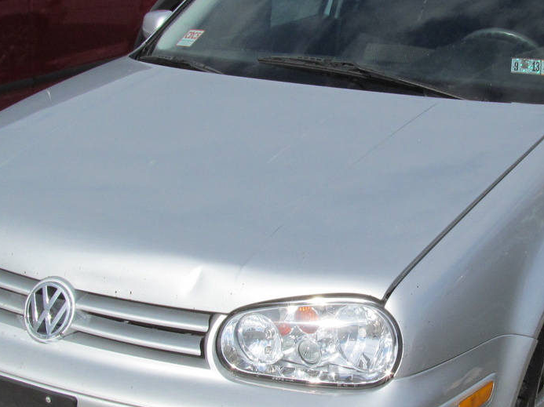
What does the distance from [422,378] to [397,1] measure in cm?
182

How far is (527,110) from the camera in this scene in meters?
3.18

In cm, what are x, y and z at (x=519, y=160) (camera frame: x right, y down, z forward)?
(67, -12, 286)

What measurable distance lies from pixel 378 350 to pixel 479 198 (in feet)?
1.83

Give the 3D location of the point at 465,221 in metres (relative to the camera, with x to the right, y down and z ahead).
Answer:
(0.47, 0.04, 2.57)

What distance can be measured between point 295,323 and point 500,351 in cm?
52

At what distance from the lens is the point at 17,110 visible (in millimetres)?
3613

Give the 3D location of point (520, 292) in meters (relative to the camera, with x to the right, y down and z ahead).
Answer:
(0.61, 0.22, 2.58)

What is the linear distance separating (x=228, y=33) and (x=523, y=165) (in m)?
1.51

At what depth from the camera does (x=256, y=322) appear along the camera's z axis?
7.84 ft

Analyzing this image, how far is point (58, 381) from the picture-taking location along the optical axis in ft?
8.23

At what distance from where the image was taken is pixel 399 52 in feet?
11.7

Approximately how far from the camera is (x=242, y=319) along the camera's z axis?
7.86 ft

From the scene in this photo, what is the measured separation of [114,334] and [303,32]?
5.50 ft

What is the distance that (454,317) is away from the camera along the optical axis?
2390 mm

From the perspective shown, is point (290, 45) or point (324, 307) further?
point (290, 45)

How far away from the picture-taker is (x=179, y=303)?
8.01 ft

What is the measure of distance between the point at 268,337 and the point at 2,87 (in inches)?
142

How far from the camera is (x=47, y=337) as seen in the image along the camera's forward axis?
8.40 ft
